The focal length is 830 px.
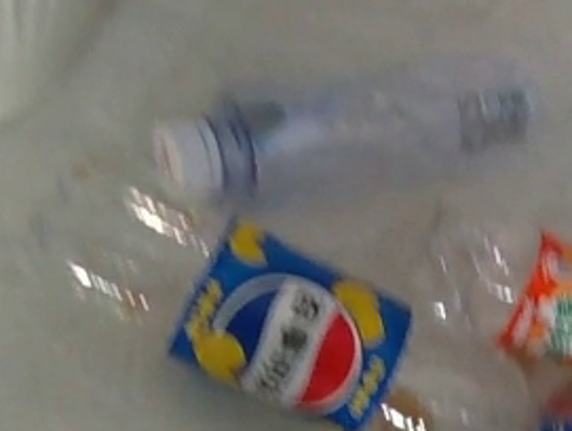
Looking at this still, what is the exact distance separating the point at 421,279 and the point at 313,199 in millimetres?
60

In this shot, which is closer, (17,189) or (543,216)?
(17,189)

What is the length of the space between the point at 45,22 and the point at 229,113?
7.6 centimetres

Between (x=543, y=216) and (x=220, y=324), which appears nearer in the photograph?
(x=220, y=324)

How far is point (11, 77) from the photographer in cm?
34.5

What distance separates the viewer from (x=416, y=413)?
1.148 feet

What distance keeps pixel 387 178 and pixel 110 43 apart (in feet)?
0.464

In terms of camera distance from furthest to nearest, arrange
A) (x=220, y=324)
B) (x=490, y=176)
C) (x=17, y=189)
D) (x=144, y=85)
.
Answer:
(x=490, y=176) > (x=144, y=85) > (x=17, y=189) > (x=220, y=324)

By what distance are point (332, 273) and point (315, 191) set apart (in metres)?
0.070

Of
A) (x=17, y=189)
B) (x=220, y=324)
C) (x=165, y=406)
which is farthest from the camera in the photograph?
(x=17, y=189)

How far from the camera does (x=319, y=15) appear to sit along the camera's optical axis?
1.466 ft

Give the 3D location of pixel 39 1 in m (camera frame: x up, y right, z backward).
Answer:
(0.075, -0.086, -0.313)

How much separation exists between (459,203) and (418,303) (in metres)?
0.074

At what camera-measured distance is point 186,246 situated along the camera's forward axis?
1.167ft

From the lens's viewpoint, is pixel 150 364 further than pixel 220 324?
Yes

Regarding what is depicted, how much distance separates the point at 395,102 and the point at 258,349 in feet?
0.438

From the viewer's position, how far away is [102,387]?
326mm

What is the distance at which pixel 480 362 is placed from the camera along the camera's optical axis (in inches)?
14.05

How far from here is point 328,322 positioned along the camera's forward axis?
29.7 cm

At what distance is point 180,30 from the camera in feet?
1.366

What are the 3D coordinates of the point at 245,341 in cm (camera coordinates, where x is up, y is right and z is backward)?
(-4.4, -1.3, -29.5)

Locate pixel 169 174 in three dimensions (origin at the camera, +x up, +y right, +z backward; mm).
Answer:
(16, -46, -346)

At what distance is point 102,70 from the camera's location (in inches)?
15.50
